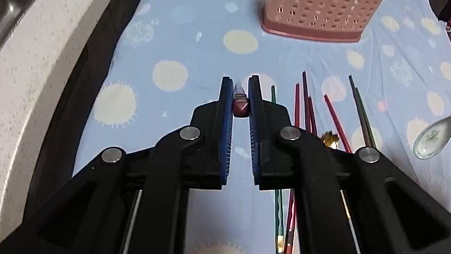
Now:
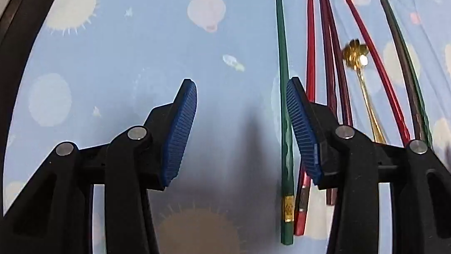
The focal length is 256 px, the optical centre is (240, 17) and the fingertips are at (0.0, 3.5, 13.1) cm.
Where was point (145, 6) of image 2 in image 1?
[175, 109]
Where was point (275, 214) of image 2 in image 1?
[272, 248]
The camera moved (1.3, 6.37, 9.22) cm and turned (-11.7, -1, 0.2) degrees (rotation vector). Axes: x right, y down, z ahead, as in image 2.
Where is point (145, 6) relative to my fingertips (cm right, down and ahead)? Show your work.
In image 1: (175, 109)
Lens distortion: too large to triangulate
Depth ≈ 22.4 cm
Right of the camera ≈ -8.7 cm
Down from the camera ≈ -1.0 cm
Offset = (right, down, depth) - fingertips = (-8.7, -1.0, 22.4) - (0.0, 3.5, 13.1) = (-8.7, -4.5, 9.3) cm
Would the fingertips close on that exact spot? no
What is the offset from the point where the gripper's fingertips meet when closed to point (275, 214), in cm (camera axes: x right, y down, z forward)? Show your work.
In image 1: (272, 248)
Lens distortion: too large to triangulate
Depth ≈ 13.8 cm
Right of the camera ≈ 2.5 cm
Down from the camera ≈ 13.7 cm
Offset = (right, down, depth) - fingertips = (2.5, 13.7, 13.8) - (0.0, 3.5, 13.1) = (2.5, 10.2, 0.7) cm
Would the fingertips close on that exact spot? no
